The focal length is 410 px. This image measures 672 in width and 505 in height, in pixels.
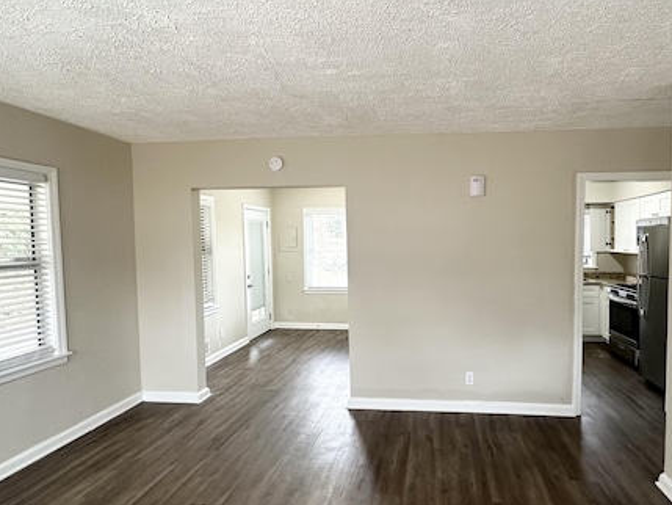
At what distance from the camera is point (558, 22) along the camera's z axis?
1.63 metres

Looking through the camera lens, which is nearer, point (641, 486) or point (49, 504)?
point (641, 486)

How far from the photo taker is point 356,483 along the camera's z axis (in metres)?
2.64

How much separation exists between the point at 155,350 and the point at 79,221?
1391 millimetres

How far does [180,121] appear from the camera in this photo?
134 inches

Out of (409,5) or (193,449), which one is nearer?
(409,5)

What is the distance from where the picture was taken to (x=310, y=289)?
7.41m

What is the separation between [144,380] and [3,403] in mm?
1327

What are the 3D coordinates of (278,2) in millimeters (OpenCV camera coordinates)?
(-199, -944, 1636)

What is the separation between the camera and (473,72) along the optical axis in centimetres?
220

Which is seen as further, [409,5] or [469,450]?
[469,450]

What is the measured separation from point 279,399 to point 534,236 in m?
2.88

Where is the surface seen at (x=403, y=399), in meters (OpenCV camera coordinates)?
(0.65, 1.35, 3.73)

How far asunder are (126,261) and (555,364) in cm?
402

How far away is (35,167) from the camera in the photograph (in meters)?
3.31

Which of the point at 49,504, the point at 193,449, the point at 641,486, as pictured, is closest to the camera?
the point at 641,486

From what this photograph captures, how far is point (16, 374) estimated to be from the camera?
3.18 metres

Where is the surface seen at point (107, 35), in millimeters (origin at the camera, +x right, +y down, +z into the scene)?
(-966, -944, 2001)

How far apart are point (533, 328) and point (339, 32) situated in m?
2.83

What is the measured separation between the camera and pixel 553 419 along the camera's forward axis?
3.30 m

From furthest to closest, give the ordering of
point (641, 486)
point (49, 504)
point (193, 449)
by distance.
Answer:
point (193, 449) → point (49, 504) → point (641, 486)

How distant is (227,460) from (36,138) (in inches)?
105

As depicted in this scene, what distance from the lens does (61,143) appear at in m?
3.53
